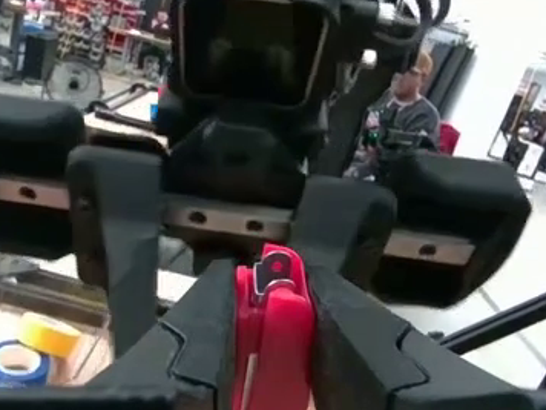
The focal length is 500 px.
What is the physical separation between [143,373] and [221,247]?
0.128m

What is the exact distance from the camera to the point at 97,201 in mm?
149

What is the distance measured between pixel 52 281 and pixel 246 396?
62.3 cm

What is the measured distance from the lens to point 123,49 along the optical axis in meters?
4.945

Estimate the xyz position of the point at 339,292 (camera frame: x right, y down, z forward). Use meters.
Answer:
(0.012, 0.016, 0.093)

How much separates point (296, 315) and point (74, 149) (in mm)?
98

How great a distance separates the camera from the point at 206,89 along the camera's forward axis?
0.594 ft

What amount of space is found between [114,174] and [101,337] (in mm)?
490

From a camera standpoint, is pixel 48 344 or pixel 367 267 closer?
pixel 367 267

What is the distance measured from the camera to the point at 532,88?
563.9 centimetres

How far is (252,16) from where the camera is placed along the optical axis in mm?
152

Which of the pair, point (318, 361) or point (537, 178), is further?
point (537, 178)

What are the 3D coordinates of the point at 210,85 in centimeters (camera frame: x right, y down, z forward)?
(-2.3, -4.3, 17.9)

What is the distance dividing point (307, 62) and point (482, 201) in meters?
0.072

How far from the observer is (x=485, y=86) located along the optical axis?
5568mm

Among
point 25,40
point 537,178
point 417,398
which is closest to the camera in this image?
point 417,398

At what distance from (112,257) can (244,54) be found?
78 mm

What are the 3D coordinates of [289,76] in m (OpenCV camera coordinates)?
(0.005, -0.044, 0.172)

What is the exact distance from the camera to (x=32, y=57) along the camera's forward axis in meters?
4.760

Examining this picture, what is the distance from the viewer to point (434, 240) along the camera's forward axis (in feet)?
0.574

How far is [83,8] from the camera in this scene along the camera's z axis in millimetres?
4768

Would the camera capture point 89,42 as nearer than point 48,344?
No

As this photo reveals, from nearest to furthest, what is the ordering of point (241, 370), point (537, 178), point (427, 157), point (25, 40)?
point (241, 370)
point (427, 157)
point (25, 40)
point (537, 178)
